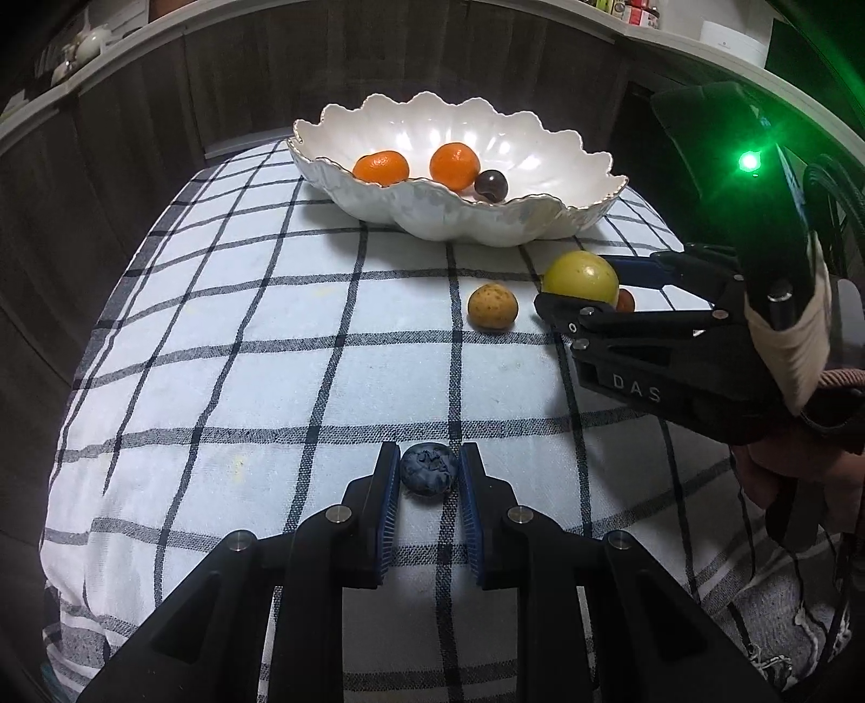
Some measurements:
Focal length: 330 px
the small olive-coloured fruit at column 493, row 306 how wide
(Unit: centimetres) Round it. around 3 centimeters
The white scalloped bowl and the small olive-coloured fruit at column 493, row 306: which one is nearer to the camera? the small olive-coloured fruit
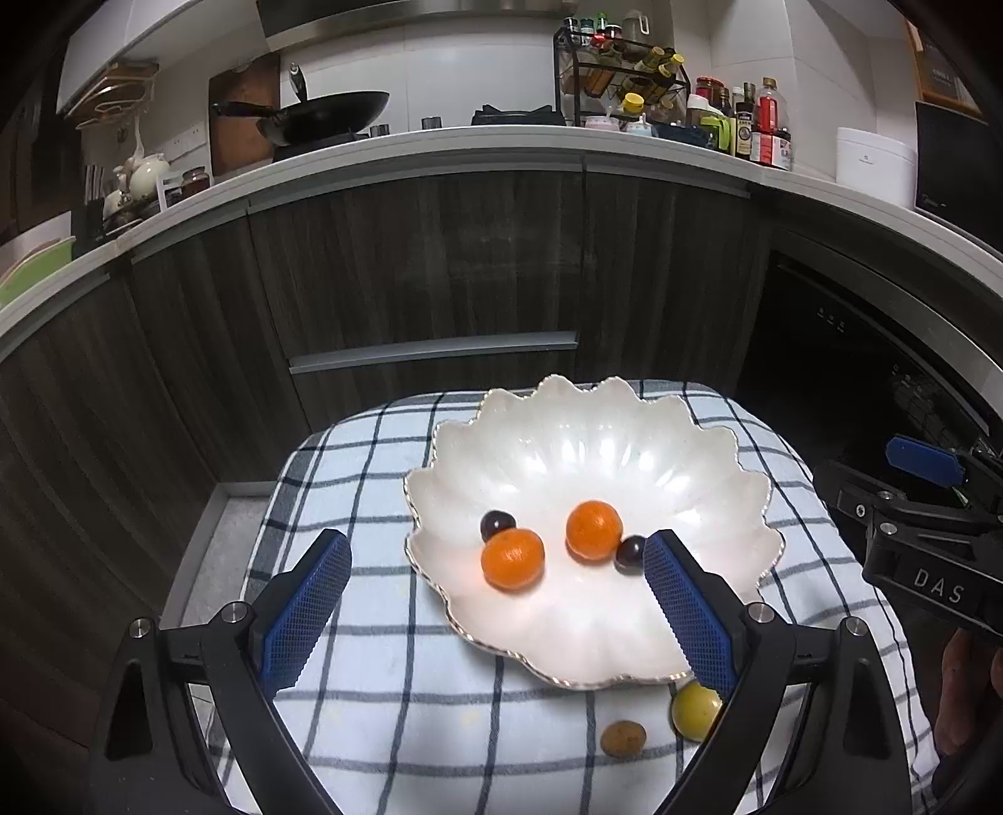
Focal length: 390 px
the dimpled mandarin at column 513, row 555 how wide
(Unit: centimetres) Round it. around 4 centimeters
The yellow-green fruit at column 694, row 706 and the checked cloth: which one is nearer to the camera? the yellow-green fruit
